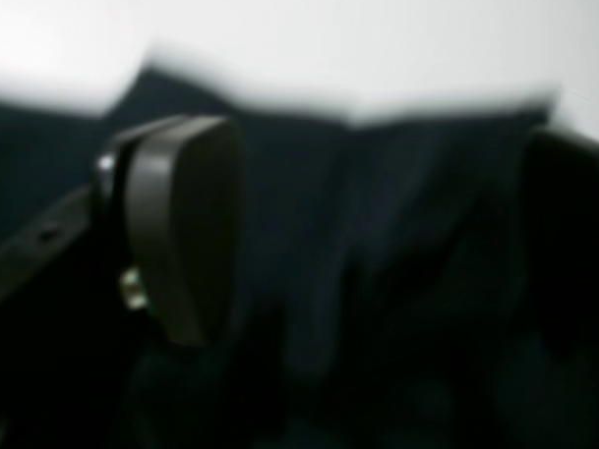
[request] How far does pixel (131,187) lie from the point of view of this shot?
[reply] I'd say 7.6 centimetres.
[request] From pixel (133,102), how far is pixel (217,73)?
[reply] roughly 4.4 centimetres
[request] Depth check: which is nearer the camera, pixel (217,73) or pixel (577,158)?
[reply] The closer one is pixel (577,158).
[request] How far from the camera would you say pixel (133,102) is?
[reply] It's about 25.5 centimetres away.
